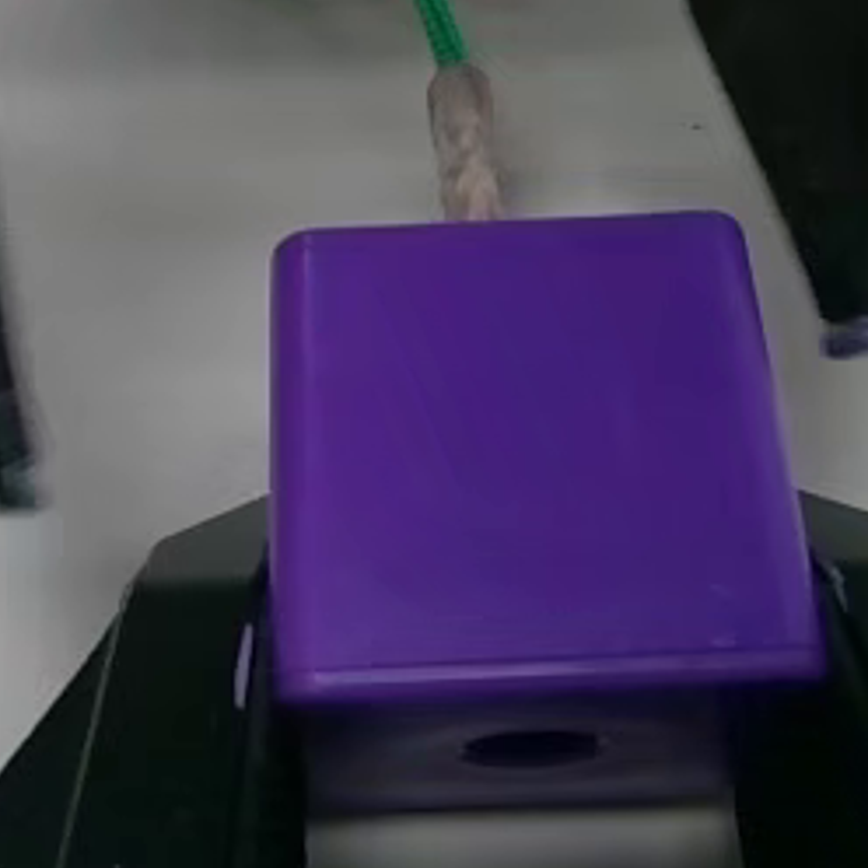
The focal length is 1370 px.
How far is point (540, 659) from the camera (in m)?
0.068
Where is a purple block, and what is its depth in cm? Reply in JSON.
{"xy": [537, 540], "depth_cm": 7.1}
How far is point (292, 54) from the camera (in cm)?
11.9
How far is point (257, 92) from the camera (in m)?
0.116
